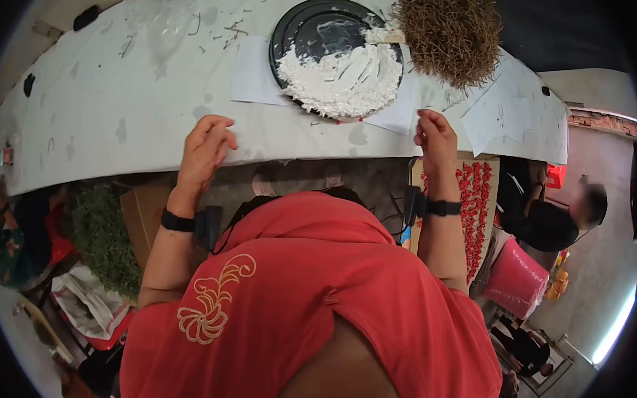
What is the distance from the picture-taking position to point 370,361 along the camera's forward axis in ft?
0.434

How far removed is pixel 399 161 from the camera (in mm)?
1270

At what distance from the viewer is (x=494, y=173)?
0.845 m

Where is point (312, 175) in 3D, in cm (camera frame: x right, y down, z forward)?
(-3.1, -12.5, 118.5)

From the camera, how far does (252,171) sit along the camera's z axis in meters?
1.183

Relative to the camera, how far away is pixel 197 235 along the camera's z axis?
0.293 m

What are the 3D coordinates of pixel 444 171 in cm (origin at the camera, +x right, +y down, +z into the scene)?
(20.6, -4.4, 31.7)

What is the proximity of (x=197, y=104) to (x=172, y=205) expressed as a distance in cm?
22.1

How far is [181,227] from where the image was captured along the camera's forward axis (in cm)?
27.8

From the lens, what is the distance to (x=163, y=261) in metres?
0.249

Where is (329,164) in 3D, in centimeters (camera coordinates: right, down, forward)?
(5.7, -18.5, 118.1)

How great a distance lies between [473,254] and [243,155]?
3.906 feet

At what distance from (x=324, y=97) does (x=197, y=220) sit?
300 millimetres

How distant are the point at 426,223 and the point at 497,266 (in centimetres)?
237.0

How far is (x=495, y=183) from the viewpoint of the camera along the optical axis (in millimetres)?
858

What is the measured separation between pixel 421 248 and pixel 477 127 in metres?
0.484

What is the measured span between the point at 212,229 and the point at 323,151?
26.5 cm

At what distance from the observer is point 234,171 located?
1.145 meters
